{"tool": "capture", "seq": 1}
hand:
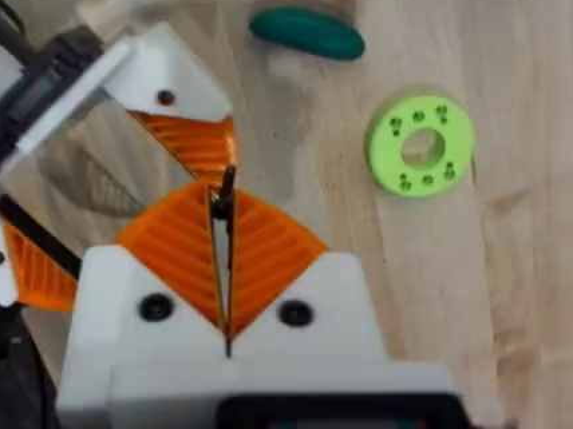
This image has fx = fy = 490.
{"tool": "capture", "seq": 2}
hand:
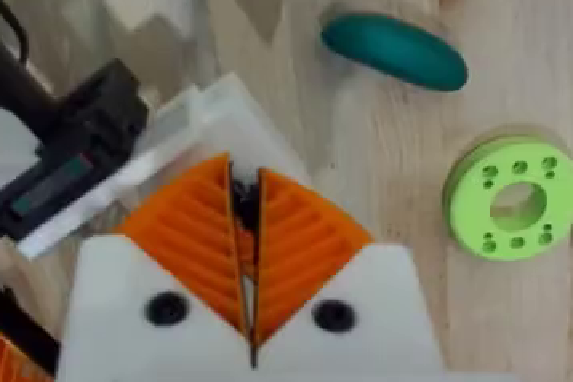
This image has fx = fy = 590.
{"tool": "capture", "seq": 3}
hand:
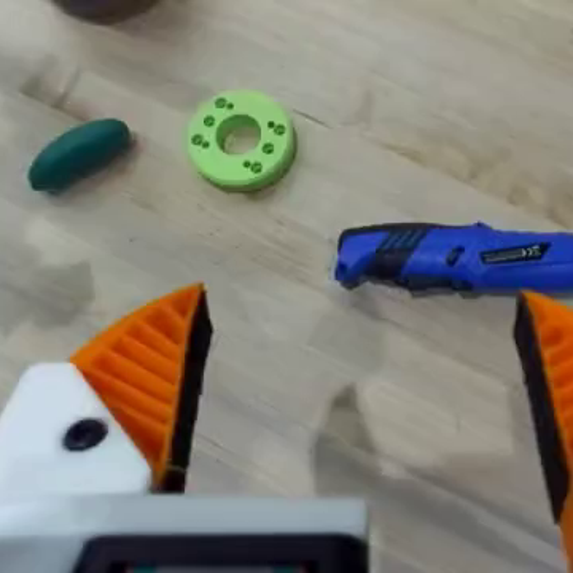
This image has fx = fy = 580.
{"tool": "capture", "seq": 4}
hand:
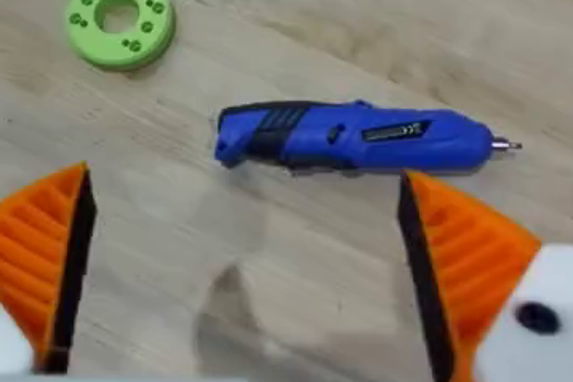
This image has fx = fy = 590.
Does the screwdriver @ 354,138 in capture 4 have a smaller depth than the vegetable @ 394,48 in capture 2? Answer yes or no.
no
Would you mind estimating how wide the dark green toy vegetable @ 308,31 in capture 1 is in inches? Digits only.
1.2
